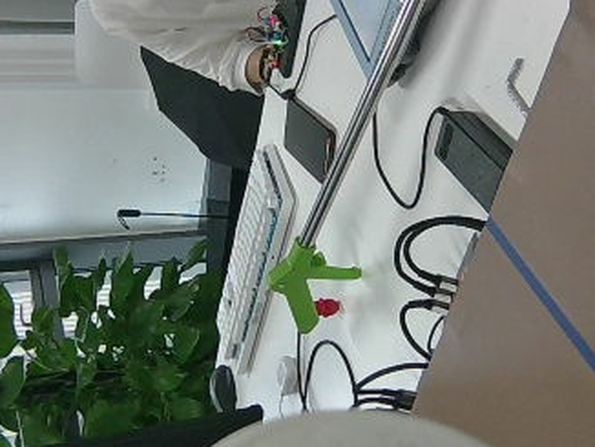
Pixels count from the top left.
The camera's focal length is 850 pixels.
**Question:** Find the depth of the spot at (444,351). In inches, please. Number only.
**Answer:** 28.0

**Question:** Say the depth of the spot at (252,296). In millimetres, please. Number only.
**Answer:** 1368

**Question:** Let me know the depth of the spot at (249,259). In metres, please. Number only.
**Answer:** 1.350

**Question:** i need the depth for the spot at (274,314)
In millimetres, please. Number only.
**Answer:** 1344

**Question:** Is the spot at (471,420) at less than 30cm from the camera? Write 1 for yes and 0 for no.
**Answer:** 0

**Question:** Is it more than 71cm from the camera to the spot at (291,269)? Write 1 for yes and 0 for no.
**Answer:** 1

